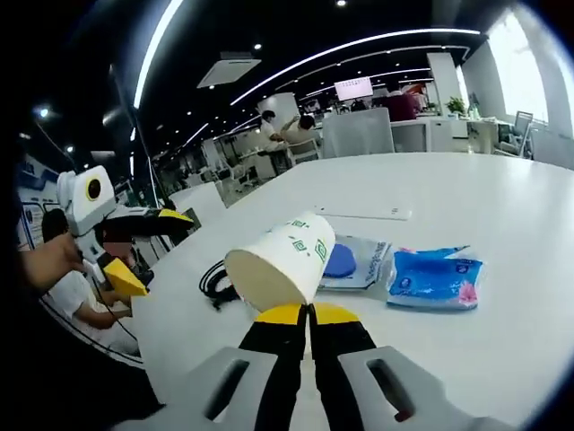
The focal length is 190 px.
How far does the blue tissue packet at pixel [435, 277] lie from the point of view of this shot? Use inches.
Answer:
8.1 inches
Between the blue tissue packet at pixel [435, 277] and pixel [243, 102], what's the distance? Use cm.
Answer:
639.4 centimetres
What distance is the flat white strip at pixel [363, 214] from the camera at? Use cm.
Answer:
45.4 centimetres
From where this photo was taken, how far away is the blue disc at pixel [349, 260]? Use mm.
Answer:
320 millimetres
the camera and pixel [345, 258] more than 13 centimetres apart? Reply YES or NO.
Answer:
YES
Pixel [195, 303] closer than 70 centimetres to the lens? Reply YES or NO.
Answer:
YES
